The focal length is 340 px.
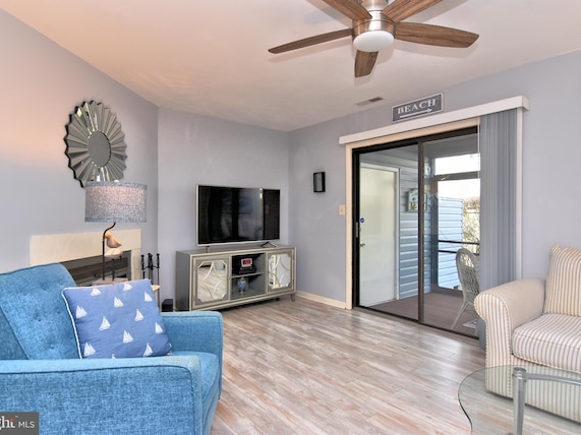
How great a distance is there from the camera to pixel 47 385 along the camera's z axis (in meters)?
1.11

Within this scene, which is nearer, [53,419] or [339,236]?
[53,419]

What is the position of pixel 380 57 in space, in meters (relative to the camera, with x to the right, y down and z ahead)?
(0.69, -1.24, 2.65)

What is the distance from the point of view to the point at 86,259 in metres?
2.73

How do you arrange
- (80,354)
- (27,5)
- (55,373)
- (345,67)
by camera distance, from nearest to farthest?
(55,373) → (80,354) → (27,5) → (345,67)

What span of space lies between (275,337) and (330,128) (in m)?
2.65

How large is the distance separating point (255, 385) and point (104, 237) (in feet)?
4.96

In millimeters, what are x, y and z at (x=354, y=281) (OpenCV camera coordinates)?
(791, 783, 4230)

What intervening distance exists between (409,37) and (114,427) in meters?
2.19

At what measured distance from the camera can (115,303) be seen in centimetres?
157

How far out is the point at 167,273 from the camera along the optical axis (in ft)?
12.9

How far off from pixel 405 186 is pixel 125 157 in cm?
287

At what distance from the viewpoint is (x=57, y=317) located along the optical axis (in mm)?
1443

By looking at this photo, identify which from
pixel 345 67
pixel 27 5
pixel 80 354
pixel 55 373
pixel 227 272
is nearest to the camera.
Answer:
pixel 55 373

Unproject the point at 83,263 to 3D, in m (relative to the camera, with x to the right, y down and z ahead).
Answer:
(-1.60, 0.36, 2.69)

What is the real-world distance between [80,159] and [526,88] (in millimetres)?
3589

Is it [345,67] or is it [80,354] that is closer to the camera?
[80,354]

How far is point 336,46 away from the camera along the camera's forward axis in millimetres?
2469

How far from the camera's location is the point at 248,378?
2.39m

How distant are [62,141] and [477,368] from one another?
11.3 feet

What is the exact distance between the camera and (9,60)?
2.12 meters

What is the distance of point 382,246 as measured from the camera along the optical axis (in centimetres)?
410

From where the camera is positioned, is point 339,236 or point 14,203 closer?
point 14,203
